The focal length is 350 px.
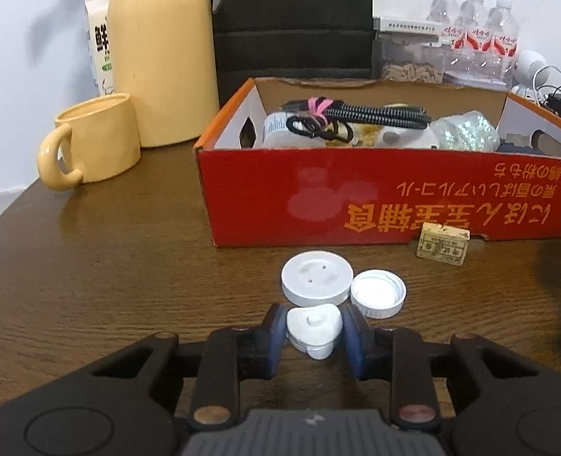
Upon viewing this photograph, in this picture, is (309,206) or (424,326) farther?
(309,206)

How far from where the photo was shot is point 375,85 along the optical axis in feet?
1.23

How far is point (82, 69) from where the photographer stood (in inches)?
23.23

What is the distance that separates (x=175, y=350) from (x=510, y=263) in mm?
214

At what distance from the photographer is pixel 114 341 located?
17.2cm

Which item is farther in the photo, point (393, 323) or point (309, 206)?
point (309, 206)

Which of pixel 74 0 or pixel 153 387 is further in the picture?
pixel 74 0

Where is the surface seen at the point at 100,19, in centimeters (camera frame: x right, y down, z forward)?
(-26.7, -29.4, 39.1)

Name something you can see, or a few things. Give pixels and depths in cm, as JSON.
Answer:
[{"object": "red cardboard box", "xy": [365, 198], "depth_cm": 20.4}, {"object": "large disc", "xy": [317, 278], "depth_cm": 19.1}, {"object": "small plug-shaped cap", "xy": [313, 326], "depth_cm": 16.2}, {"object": "yellow thermos", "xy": [162, 49], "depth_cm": 35.4}, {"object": "bottle cap", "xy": [378, 293], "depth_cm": 17.9}, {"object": "tan tile block", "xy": [443, 242], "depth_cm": 19.9}]

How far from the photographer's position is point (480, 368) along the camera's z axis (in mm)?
70

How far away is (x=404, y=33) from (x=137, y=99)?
1.233 feet

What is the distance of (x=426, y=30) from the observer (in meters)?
0.42

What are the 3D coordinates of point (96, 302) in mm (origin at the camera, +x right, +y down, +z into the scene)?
(-118, 47, 198)

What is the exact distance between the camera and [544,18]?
0.49 metres

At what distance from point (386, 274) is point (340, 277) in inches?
1.02

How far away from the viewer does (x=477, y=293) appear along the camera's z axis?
0.18m

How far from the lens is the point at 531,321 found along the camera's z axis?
0.16 metres

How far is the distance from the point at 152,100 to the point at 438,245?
0.35 m
